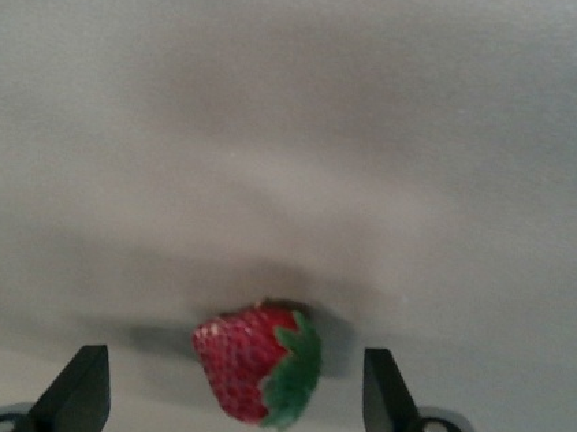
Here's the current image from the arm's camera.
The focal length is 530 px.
the red strawberry, width
Round it.

3 centimeters

